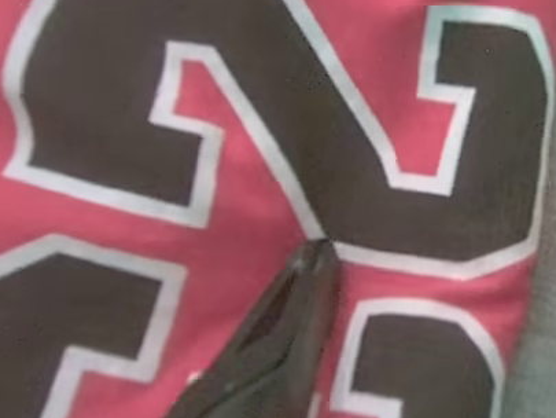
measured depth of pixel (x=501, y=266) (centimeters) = 9.2
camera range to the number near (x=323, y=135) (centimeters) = 10.3
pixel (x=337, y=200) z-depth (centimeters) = 10.3
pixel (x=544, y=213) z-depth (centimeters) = 9.9
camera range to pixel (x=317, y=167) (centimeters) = 10.3
